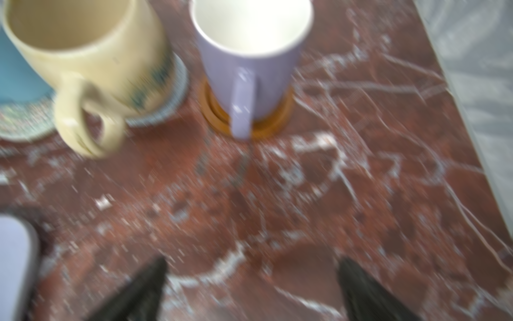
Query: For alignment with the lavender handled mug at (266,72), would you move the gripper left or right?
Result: right
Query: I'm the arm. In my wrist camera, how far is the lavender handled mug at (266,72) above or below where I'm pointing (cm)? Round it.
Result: 8 centimeters up
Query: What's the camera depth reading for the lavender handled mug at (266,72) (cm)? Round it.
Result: 13 centimeters
